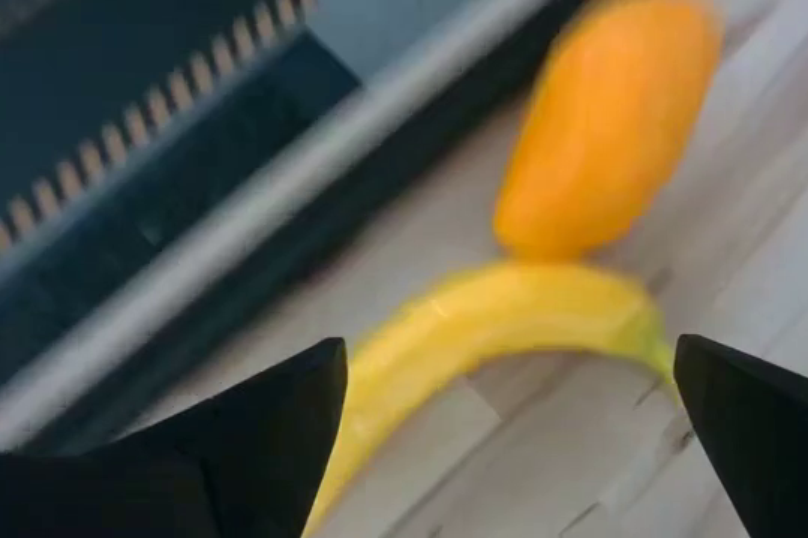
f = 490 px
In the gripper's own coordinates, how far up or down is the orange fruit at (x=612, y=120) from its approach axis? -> 4.9 cm up
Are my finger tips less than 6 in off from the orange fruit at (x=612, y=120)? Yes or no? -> Yes
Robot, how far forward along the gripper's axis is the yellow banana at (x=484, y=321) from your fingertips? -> 5.3 cm
